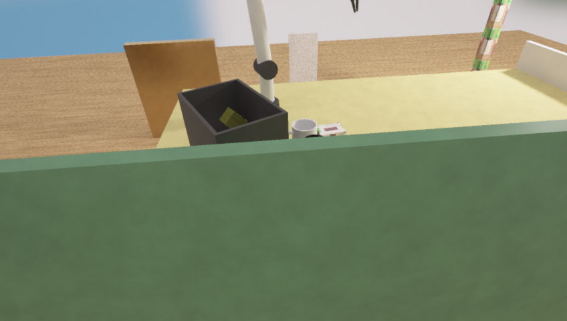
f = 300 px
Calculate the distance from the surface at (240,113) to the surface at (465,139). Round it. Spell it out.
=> eighty-five centimetres
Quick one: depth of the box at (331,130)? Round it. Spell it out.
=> one hundred eight centimetres
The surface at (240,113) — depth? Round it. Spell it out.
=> one hundred five centimetres
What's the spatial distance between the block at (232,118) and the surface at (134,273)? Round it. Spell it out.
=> sixty-four centimetres
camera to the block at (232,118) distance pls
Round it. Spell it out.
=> ninety-two centimetres
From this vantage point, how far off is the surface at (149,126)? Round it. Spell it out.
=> two hundred sixty-one centimetres
